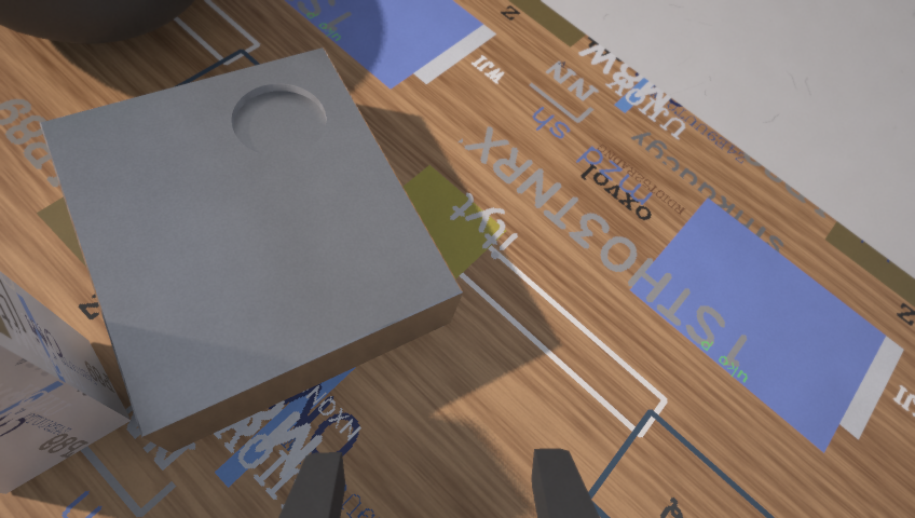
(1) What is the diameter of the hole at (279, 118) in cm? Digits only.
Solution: 2.9
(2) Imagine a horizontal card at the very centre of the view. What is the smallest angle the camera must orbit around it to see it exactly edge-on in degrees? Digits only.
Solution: 62
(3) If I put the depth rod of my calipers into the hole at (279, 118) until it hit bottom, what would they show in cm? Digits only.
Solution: 0.3
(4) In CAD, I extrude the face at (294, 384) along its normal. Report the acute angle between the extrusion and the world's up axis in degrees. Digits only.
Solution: 90
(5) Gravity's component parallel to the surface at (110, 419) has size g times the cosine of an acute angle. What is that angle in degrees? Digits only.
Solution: 0
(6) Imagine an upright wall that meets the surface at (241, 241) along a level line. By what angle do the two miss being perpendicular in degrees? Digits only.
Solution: 0
